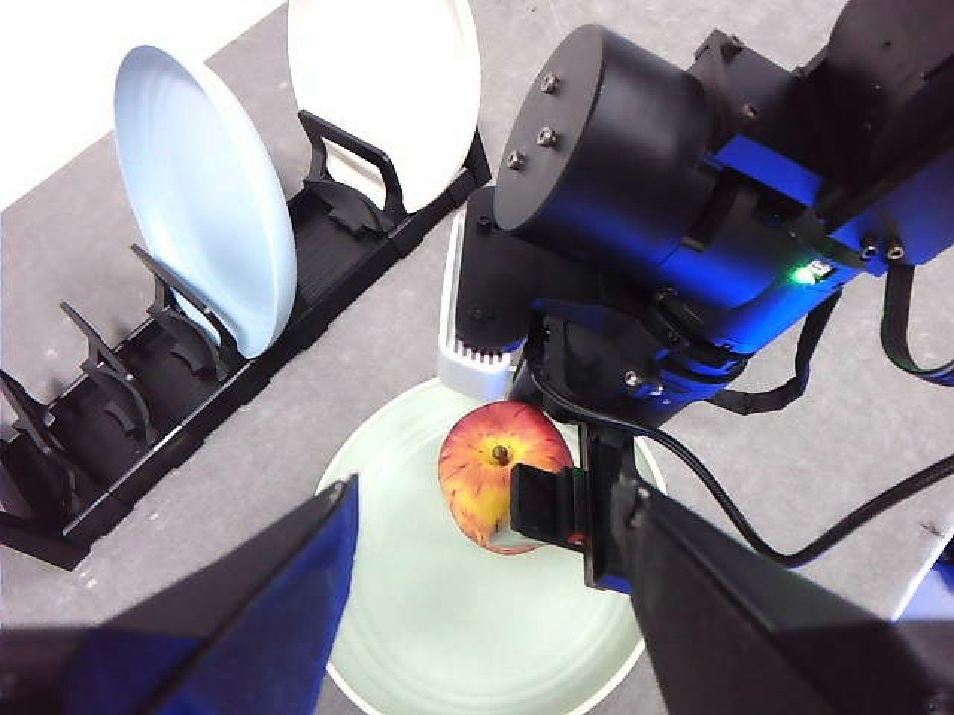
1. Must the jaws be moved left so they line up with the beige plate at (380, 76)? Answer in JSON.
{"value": true}
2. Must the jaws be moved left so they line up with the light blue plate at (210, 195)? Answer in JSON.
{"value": true}
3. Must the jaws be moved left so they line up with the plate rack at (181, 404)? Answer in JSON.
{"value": true}
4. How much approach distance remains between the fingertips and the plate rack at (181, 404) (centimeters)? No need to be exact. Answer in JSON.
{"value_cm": 31}
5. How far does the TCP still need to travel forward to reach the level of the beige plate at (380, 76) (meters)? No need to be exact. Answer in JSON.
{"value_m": 0.43}
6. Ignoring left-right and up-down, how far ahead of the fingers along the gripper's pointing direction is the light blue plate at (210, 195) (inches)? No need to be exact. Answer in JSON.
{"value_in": 14}
